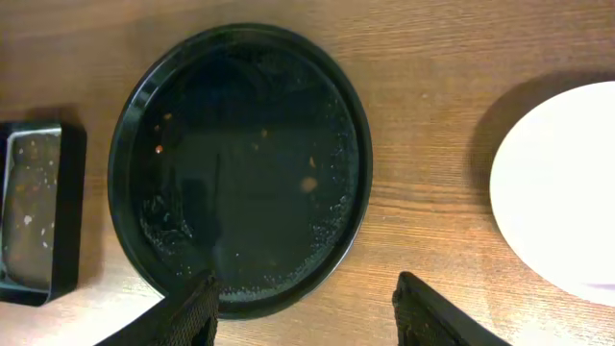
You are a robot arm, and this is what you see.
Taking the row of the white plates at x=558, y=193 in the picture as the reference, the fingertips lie below it.
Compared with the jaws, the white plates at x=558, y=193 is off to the right.
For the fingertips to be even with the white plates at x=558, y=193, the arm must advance 0.187 meters.
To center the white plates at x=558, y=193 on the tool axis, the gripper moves 0.239 meters right and 0.069 meters down.
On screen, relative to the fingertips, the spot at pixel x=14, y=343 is lower.
